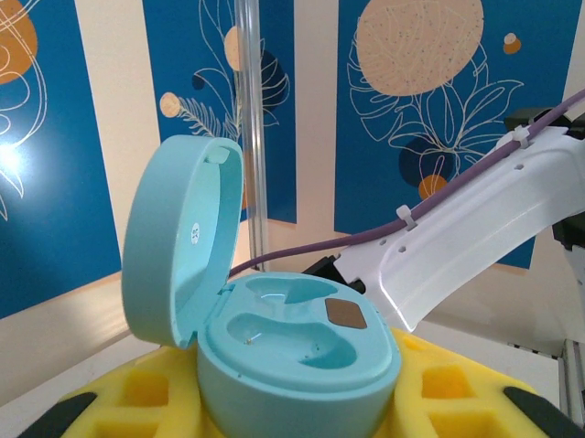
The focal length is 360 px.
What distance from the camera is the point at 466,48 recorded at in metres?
0.64

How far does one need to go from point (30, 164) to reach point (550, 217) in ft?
2.16

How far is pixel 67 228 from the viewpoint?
60.8 cm

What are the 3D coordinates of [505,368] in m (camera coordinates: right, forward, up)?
(0.359, 0.599, -0.251)

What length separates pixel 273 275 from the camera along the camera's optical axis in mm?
100

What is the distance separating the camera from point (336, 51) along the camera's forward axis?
2.558 ft

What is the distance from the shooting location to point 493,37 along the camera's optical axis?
617mm

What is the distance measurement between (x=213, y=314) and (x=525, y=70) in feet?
2.38

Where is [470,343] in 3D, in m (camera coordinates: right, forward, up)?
(0.330, 0.663, -0.231)

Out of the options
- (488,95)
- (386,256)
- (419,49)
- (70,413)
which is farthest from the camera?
(419,49)

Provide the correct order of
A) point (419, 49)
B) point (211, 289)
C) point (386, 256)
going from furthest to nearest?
1. point (419, 49)
2. point (386, 256)
3. point (211, 289)

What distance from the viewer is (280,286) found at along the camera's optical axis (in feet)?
0.32

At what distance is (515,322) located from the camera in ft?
2.34

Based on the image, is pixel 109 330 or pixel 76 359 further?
pixel 109 330

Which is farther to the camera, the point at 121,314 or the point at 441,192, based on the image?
the point at 121,314

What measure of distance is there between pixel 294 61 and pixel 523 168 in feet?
2.35

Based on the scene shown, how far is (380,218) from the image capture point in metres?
0.82

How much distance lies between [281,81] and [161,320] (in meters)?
0.88

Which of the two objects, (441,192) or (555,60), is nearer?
(441,192)

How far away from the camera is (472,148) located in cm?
67.8

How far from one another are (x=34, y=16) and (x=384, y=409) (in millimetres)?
692

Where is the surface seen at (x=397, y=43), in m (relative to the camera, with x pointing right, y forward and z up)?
(0.208, 0.707, 0.348)

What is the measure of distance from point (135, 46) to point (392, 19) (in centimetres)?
49.4
